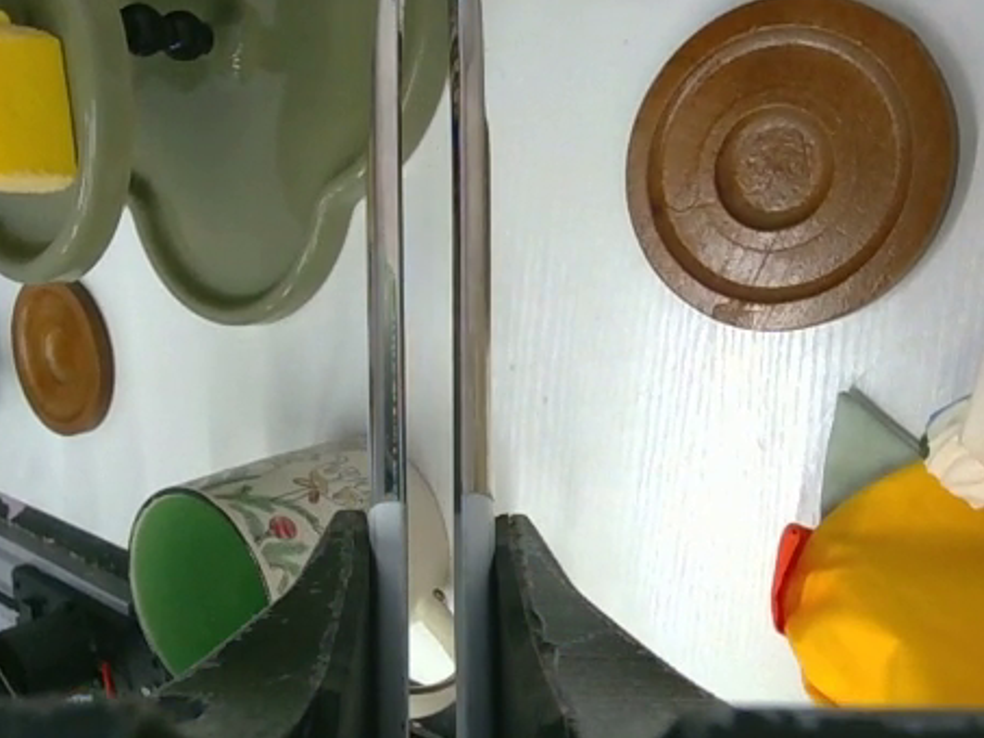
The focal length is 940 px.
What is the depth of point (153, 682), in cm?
62.8
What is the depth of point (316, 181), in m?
0.450
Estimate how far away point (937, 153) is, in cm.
28.2
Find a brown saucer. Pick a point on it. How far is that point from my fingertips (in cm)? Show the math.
Where the fingertips would meet: at (439, 530), depth ≈ 15.0 cm
Brown saucer: at (796, 133), depth ≈ 30.9 cm
Forward = object depth − fingertip depth = 30.9 − 15.0 = 15.9 cm
Right of the fingertips ≈ 11.6 cm
Down from the fingertips ≈ -11.3 cm
Distance = √(forward² + right² + down²) = √(15.9² + 11.6² + (-11.3)²) = 22.7 cm
